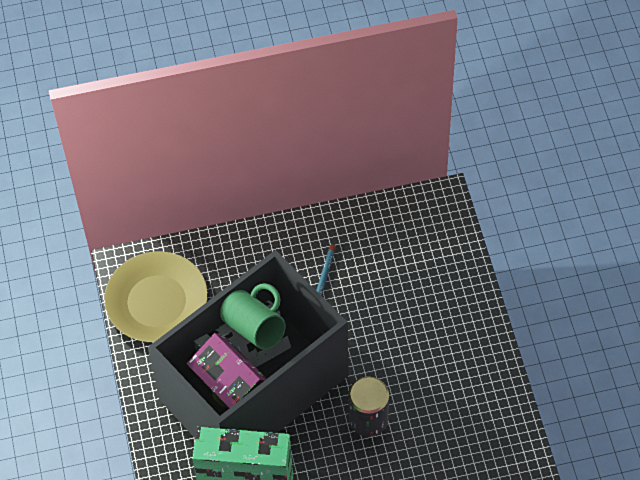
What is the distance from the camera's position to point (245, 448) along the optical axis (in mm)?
3304

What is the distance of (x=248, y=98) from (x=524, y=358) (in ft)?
3.569

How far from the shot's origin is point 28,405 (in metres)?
4.357

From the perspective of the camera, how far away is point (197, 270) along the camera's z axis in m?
3.703

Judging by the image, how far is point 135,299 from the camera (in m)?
3.696

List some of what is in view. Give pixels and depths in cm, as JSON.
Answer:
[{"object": "can", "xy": [368, 406], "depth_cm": 345.5}, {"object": "plate", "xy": [153, 294], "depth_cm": 370.1}]

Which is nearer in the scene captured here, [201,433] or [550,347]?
[201,433]

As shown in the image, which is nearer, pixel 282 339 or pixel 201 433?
pixel 201 433

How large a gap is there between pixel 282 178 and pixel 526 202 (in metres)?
0.871

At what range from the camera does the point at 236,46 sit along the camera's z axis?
4.852 meters

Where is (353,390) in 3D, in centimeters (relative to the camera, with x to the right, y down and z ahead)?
(6.1, 27.4, 347.1)

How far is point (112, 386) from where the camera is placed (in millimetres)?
4377

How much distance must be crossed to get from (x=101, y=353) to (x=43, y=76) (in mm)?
808

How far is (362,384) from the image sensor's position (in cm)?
347.7

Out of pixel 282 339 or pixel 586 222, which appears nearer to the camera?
pixel 282 339

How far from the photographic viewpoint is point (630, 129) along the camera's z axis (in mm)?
4700

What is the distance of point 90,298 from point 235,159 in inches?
31.64

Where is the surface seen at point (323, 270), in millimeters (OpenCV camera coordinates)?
(7, 59, 3711)
